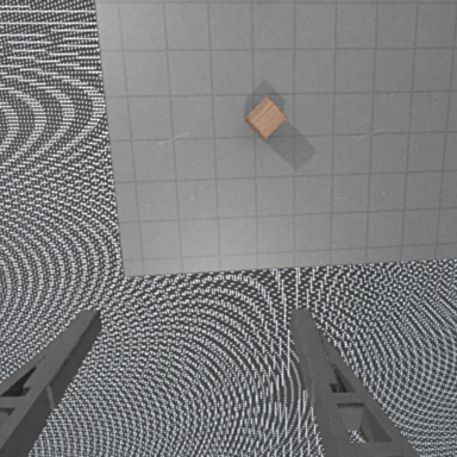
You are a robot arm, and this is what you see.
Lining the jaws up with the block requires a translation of 4.5 cm right and 6.9 cm up.
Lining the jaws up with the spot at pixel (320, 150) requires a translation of 10.5 cm right and 3.7 cm up.
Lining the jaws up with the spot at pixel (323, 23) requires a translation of 10.2 cm right and 15.5 cm up.
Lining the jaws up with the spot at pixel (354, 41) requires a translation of 13.4 cm right and 14.0 cm up.
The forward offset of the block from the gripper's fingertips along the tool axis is 21.3 cm.
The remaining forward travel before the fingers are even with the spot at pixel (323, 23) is 25.5 cm.
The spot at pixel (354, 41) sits 32.8 cm from the camera.
